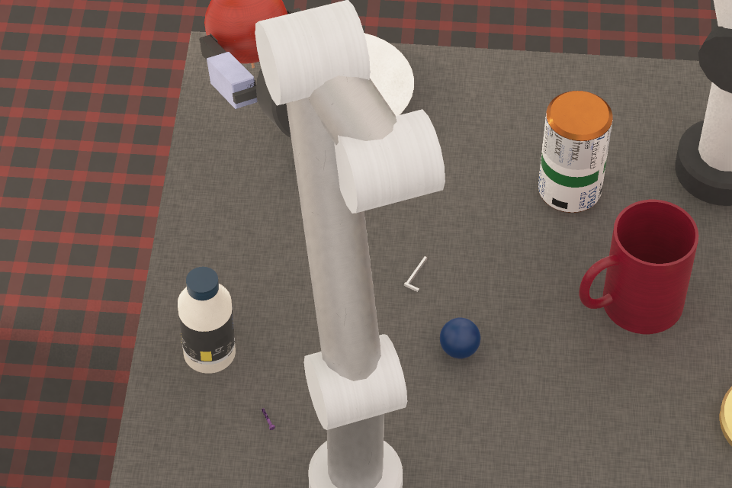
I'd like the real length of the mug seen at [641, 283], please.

0.13 m.

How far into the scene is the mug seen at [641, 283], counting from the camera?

1.91 m.

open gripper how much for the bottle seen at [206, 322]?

0.05 m.

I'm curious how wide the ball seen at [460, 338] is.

0.04 m.

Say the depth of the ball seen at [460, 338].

1.93 m.

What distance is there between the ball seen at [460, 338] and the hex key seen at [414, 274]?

0.11 m.

